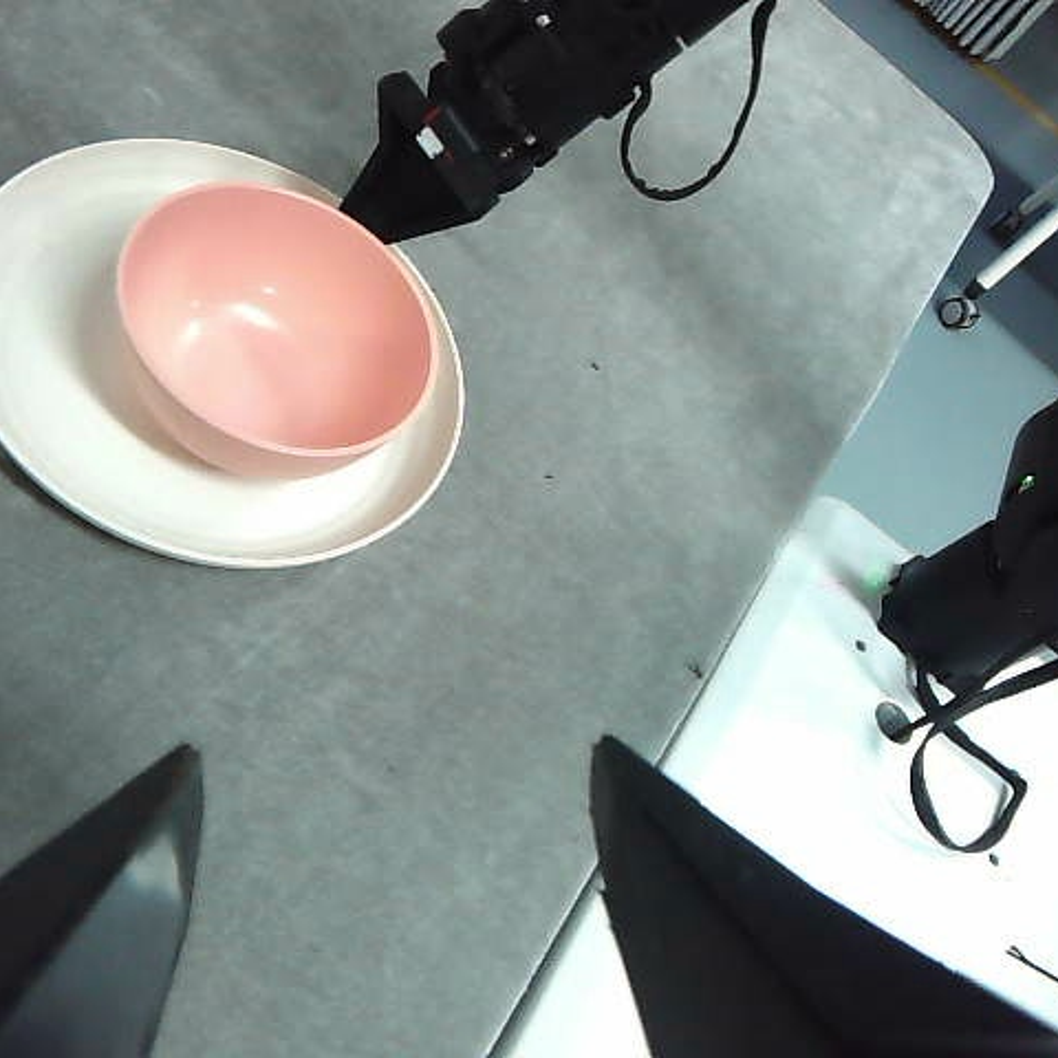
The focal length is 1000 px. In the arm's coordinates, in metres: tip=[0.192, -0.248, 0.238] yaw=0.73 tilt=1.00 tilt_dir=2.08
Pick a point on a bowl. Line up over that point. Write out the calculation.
Bowl: at (272, 327)
Where the gripper would land: (162, 1033)
Error right in the image ~ 0.007 m
Error up in the image ~ 0.265 m
Image right, in the arm's axes = (cos(yaw), sin(yaw)) = (cos(0.73), sin(0.73)) = (0.745, 0.667)
Image up, in the arm's axes = (-sin(yaw), cos(yaw)) = (-0.667, 0.745)
Move = error right * image right + error up * image up = 0.007 * (0.745, 0.667) + 0.265 * (-0.667, 0.745) = (-0.172, 0.202) m
Goal = tip + move = (0.192, -0.248) + (-0.172, 0.202) = (0.020, -0.046) m
Length of the move = sqrt((-0.172)**2 + 0.202**2) = 0.265 m
Lined up before moving (within 0.02 m)? 0.265 >= 0.02, so no
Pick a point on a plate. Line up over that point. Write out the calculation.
Plate: at (34, 331)
Where the gripper would land: (162, 1033)
Error right in the image ~ -0.082 m
Error up in the image ~ 0.231 m
Image right, in the arm's axes = (cos(yaw), sin(yaw)) = (cos(0.73), sin(0.73)) = (0.745, 0.667)
Image up, in the arm's axes = (-sin(yaw), cos(yaw)) = (-0.667, 0.745)
Move = error right * image right + error up * image up = -0.082 * (0.745, 0.667) + 0.231 * (-0.667, 0.745) = (-0.215, 0.117) m
Goal = tip + move = (0.192, -0.248) + (-0.215, 0.117) = (-0.023, -0.131) m
Length of the move = sqrt((-0.215)**2 + 0.117**2) = 0.245 m
Lined up before moving (within 0.02 m)? 0.245 >= 0.02, so no
